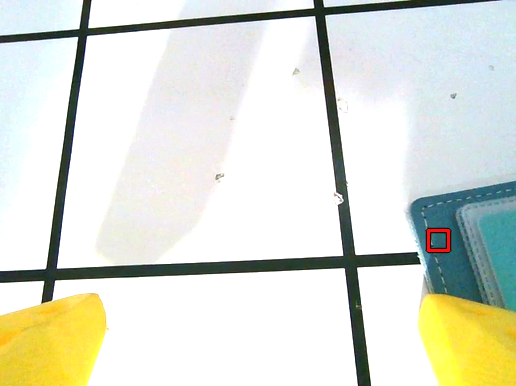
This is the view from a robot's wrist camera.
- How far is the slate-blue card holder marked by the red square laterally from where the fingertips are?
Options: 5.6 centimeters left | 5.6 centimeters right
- 5.6 centimeters right
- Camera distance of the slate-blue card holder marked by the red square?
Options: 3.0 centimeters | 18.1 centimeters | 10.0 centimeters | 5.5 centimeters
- 10.0 centimeters
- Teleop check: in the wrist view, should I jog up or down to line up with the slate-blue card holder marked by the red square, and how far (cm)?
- 1.5 centimeters up
